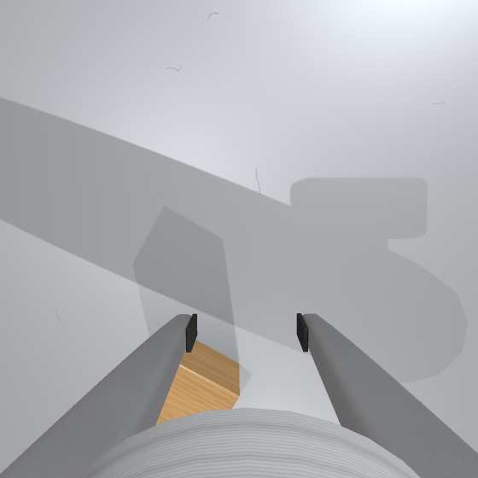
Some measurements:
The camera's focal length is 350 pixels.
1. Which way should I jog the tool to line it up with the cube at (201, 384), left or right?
I'd say left.
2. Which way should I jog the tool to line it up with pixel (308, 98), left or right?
I'd say right.
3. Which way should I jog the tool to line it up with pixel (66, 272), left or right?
I'd say left.
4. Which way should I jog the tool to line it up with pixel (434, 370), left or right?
I'd say right.
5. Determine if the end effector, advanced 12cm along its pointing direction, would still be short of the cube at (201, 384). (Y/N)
N
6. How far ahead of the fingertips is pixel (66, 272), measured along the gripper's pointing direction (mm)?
Roughly 134mm.
